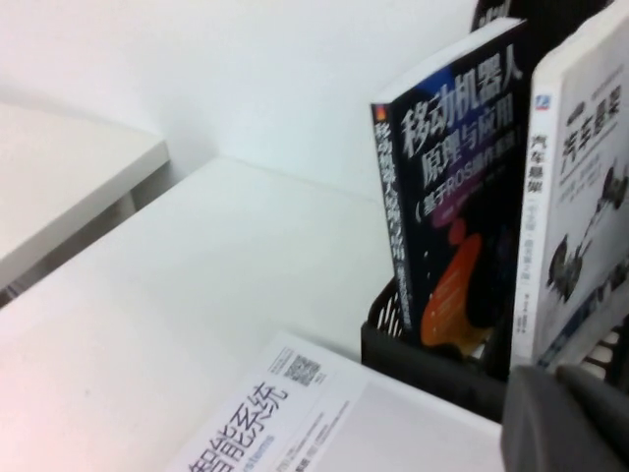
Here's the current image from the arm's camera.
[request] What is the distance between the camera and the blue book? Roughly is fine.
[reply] I'd estimate 0.40 m.
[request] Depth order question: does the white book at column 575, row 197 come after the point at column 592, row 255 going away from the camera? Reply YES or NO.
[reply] NO
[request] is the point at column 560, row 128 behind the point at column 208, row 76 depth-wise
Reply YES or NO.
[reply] NO
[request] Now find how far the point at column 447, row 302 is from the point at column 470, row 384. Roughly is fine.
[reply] Best guess: 0.08 m.
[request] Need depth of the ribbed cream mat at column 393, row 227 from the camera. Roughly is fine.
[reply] I don't see the ribbed cream mat anywhere in the frame.
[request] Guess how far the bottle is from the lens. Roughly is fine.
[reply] I can't see the bottle here.
